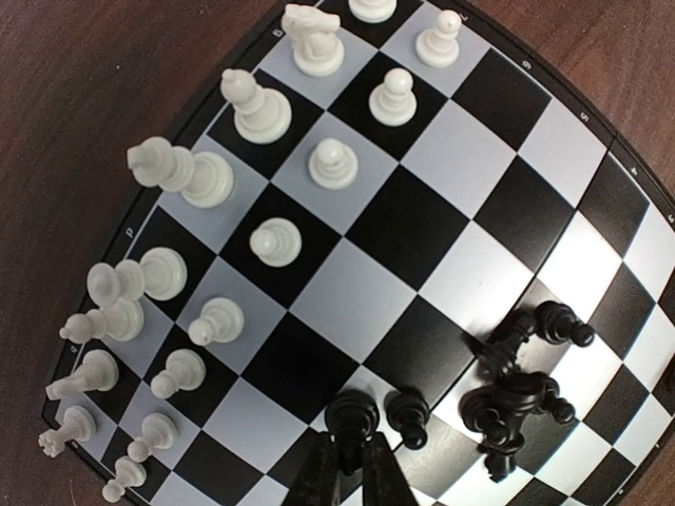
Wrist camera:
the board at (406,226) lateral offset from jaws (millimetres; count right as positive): 18
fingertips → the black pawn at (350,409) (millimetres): 22
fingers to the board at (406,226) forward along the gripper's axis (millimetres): 49
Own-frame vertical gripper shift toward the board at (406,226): up
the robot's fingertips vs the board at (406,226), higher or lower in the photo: lower
